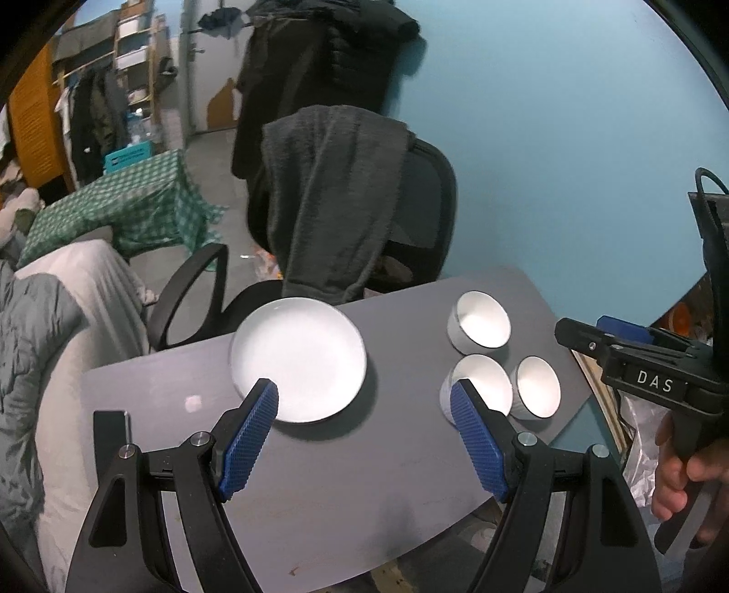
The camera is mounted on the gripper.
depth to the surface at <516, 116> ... 45 cm
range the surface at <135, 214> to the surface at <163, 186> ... 20 cm
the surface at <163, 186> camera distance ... 94 cm
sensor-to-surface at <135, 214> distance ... 93 cm
